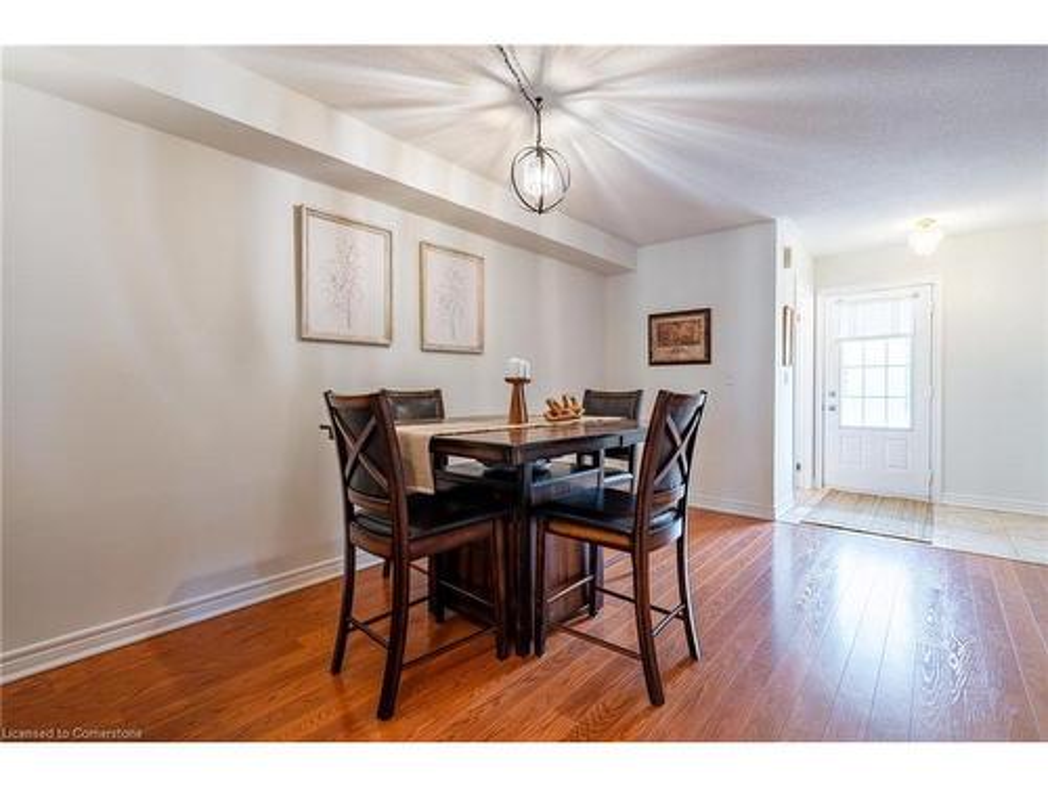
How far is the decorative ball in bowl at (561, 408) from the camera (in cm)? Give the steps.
Edge pixels: (544, 409), (583, 409)
Physical span ≈ 19.4 cm
Span in the image = 583 - 544 = 39 px
Focal length ≈ 500 px
Depth = focal length · physical span / span in the image = 500 · 19.4 / 39 = 248.7 cm
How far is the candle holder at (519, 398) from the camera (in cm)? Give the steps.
Edge pixels: (517, 377), (520, 425)
Physical span ≈ 22.7 cm
Span in the image = √((520 - 517)² + (425 - 377)²) = 48 px
Depth = focal length · physical span / span in the image = 500 · 22.7 / 48 = 236.5 cm
